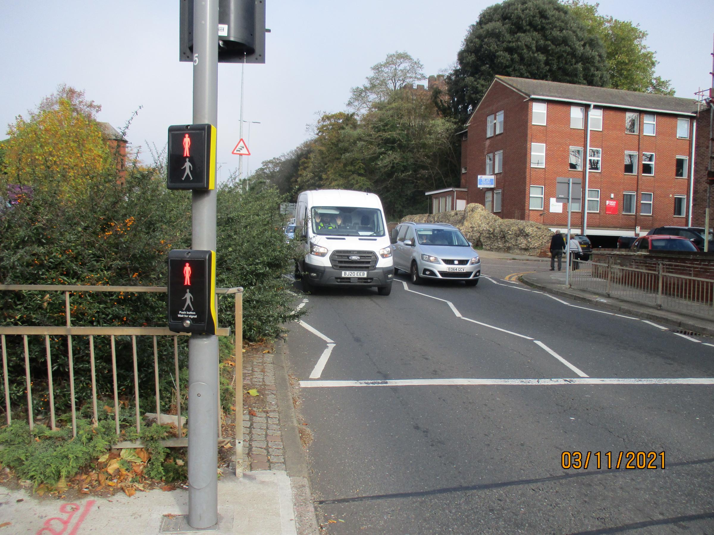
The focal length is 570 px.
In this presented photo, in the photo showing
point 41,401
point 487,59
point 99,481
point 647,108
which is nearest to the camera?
point 99,481

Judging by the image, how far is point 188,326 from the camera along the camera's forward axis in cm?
306

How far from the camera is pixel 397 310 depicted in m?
11.8

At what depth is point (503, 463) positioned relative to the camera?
14.5 feet

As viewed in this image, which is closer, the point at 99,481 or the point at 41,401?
the point at 99,481

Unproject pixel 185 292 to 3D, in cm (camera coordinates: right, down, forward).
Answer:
(-92, 13, 307)

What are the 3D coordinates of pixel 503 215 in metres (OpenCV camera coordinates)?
(10.29, -3.63, 40.31)

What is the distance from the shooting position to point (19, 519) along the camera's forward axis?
10.5 ft

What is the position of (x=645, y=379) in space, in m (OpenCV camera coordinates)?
(3.48, 1.35, 6.93)

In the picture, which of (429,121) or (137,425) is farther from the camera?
(429,121)

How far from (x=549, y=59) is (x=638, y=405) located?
4919cm

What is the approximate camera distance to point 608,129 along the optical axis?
39.2 meters

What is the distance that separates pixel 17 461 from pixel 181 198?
310 cm

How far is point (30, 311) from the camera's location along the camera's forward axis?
4.17 meters

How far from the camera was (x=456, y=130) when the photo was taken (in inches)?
1998

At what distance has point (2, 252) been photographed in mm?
4152

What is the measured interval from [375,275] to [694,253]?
915cm

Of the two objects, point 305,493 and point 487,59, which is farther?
point 487,59

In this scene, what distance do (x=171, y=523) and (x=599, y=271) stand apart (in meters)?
14.8

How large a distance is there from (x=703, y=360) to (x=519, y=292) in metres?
7.94

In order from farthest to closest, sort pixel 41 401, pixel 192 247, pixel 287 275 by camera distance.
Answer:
pixel 287 275 > pixel 41 401 > pixel 192 247

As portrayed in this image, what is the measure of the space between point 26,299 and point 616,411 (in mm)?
5301

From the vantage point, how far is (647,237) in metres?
23.7
